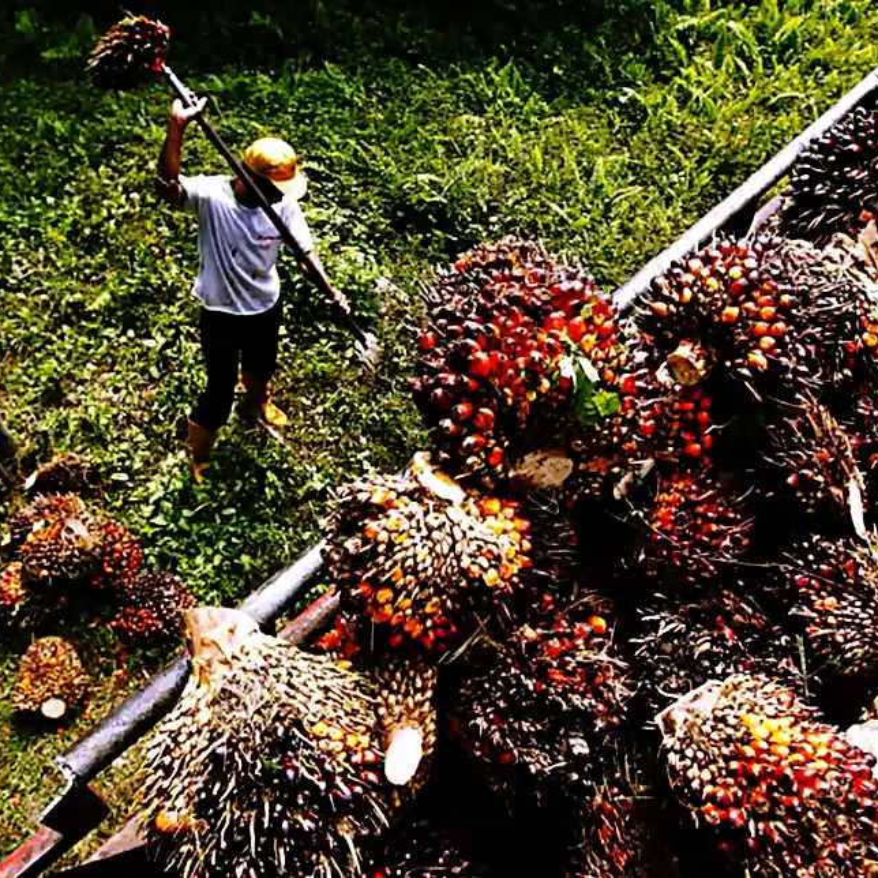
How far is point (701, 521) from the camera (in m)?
2.14
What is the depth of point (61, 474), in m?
4.84
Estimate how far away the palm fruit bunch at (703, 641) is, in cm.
205.3
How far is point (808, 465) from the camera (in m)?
2.19
